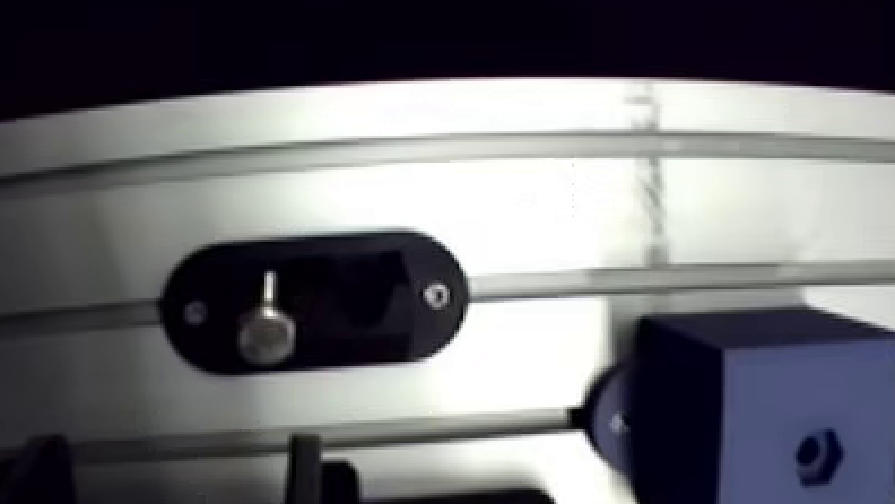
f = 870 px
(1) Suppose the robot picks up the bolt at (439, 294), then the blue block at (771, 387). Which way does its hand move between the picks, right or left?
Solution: Right
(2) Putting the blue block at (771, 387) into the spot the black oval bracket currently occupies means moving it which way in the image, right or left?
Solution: Left
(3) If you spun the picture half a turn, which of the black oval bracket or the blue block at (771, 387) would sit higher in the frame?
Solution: The blue block
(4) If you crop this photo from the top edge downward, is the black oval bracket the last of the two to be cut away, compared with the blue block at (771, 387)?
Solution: No
